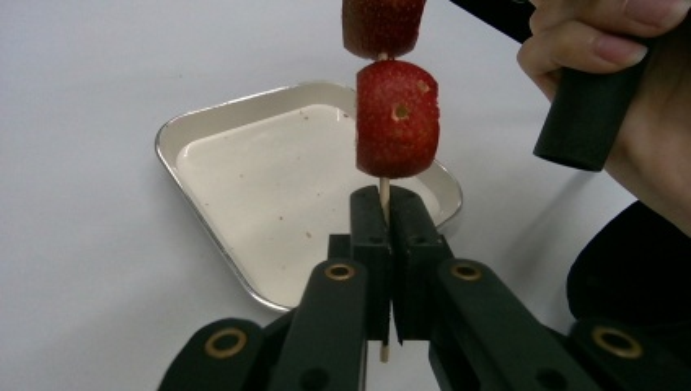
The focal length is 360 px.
Behind the surface at (x=116, y=134), at a greater camera distance, sits the surface at (x=576, y=193), by 6 cm.
The z-distance from the camera to the thin wooden skewer at pixel (x=383, y=196) is 10 cm.
Taking depth into account, the thin wooden skewer at pixel (x=383, y=196) and the surface at (x=70, y=228) are 17 cm apart.
The estimated depth of the surface at (x=70, y=228) from the camera is 18 cm.
